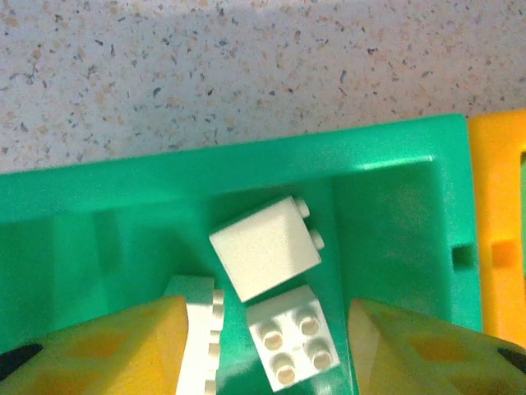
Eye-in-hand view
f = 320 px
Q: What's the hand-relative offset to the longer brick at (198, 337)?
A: The longer brick at (198, 337) is 1.0 inches left, 1.0 inches down and 0.5 inches forward.
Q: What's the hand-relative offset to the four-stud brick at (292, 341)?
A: The four-stud brick at (292, 341) is 0.4 inches right, 1.7 inches down and 1.0 inches forward.
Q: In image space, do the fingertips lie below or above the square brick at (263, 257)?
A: The fingertips appear below the square brick at (263, 257) in the image.
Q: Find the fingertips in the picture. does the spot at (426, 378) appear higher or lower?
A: The spot at (426, 378) is lower in the picture.
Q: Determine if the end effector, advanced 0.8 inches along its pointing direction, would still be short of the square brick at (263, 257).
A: yep
